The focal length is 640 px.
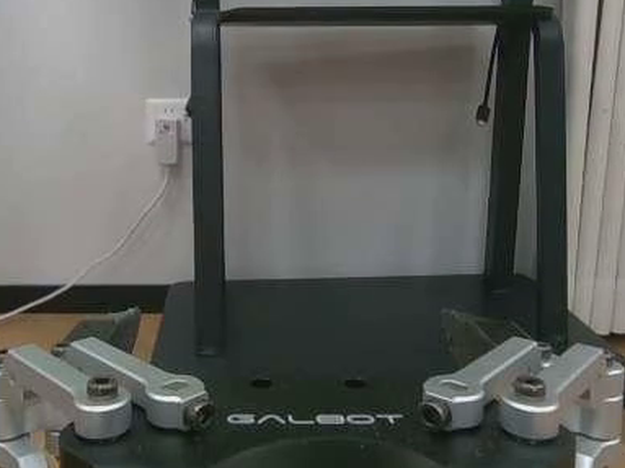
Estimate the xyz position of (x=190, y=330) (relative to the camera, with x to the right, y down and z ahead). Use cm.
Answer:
(-19.9, 15.4, 103.7)

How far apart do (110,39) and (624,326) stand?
41.64 inches

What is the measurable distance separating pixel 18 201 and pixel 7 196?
0.024 m

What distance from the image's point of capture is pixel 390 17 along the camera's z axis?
87.6cm

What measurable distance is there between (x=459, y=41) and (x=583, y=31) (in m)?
0.212

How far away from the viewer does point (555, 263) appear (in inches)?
39.26

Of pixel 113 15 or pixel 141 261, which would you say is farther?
pixel 141 261

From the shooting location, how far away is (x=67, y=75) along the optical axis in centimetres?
114.6

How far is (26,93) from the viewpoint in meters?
1.150

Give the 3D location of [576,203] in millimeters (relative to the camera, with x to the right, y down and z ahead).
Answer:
(453, -56, 1140)

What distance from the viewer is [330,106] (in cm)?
120.1

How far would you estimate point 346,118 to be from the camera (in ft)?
3.970

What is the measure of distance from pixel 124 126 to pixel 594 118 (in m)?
0.834

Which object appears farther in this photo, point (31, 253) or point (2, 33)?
point (31, 253)

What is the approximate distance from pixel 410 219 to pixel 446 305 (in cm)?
20.6

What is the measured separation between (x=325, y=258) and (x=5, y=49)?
2.395 ft

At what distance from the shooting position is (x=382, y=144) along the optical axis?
4.039 feet

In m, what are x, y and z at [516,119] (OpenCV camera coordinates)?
(0.349, -0.198, 1.117)

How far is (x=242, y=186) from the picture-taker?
1.235 metres

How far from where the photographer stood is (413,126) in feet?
4.017

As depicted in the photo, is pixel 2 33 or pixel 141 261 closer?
pixel 2 33
